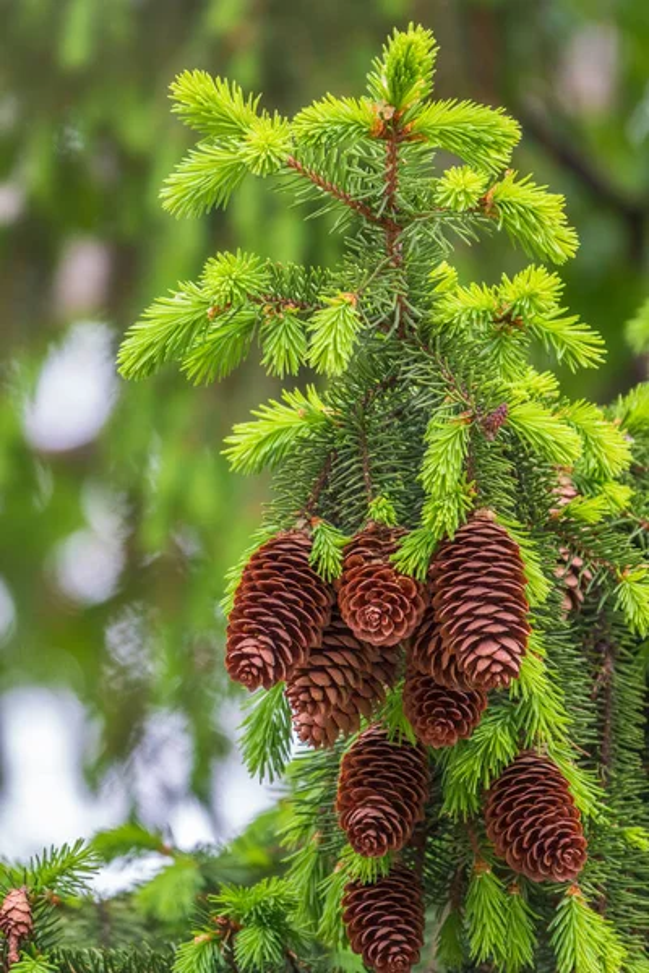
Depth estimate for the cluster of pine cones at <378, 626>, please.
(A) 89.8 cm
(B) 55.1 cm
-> (A)
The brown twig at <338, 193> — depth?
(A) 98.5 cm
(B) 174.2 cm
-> (A)
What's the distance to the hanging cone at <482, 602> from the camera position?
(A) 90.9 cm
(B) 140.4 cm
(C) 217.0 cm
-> (A)
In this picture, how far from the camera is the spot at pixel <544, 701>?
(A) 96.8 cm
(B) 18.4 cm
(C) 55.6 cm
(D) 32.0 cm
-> (A)
